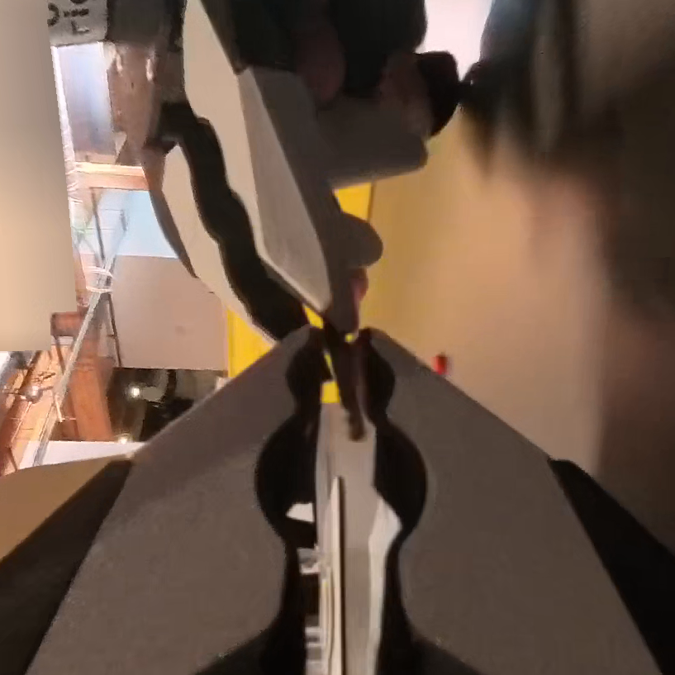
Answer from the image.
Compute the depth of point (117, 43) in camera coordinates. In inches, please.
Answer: 9.4 in
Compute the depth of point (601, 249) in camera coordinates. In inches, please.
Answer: 5.4 in
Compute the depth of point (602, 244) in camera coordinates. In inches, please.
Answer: 5.4 in
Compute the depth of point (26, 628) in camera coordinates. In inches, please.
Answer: 2.7 in
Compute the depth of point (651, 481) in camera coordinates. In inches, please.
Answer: 4.4 in
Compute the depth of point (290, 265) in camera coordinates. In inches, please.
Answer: 6.0 in
